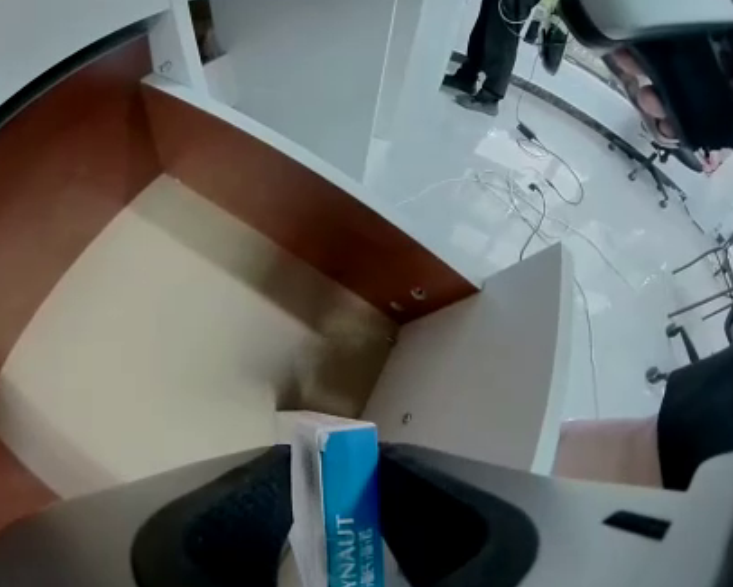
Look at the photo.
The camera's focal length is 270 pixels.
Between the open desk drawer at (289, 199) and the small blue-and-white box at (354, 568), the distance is 19.5 cm.
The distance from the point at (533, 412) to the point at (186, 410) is 20.7 cm.
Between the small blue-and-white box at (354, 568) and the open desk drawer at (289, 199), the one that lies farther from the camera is the open desk drawer.
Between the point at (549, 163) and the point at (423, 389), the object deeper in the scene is the point at (549, 163).
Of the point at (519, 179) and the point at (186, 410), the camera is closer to the point at (186, 410).
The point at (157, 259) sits 18.5 cm from the camera.
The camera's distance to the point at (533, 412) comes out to 9.2 cm.
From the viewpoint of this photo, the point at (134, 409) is 14.3 cm away.
